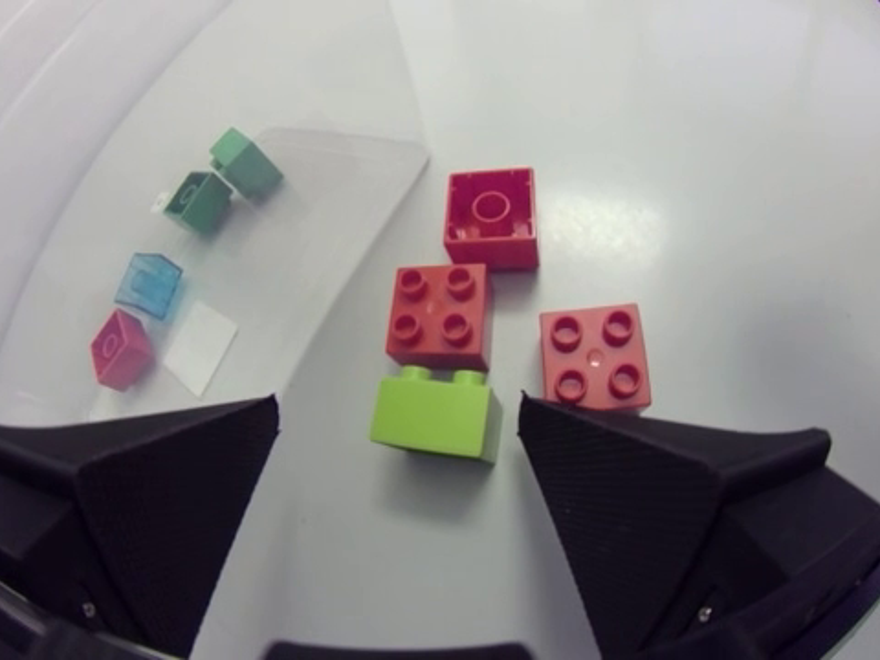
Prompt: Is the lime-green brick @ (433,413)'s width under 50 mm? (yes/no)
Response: yes

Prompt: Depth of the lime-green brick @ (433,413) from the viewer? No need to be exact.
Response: approx. 108 mm

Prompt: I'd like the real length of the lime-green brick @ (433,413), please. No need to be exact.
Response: approx. 33 mm

